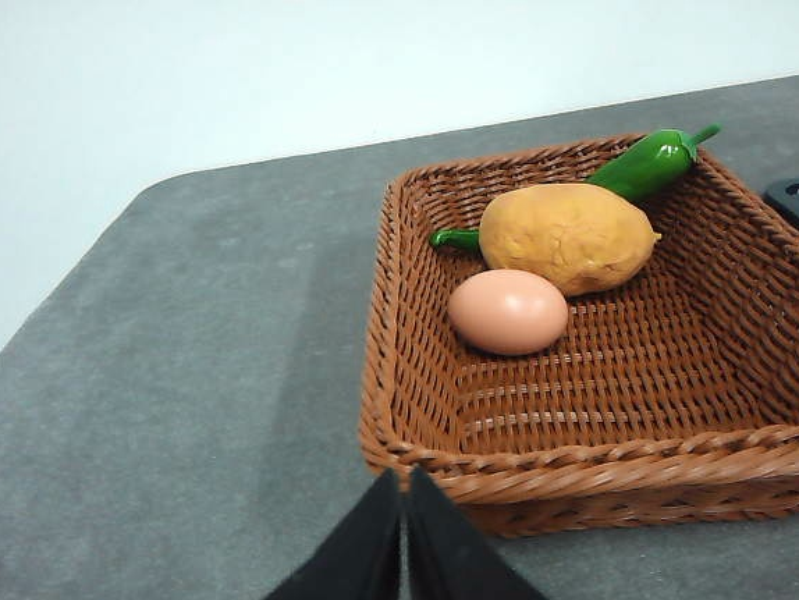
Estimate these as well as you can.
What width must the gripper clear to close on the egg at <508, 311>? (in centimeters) Maybe 5.9 cm.
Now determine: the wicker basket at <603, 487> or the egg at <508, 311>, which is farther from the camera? The egg is deeper.
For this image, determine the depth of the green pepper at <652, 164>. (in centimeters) Somewhere near 36.7 cm.
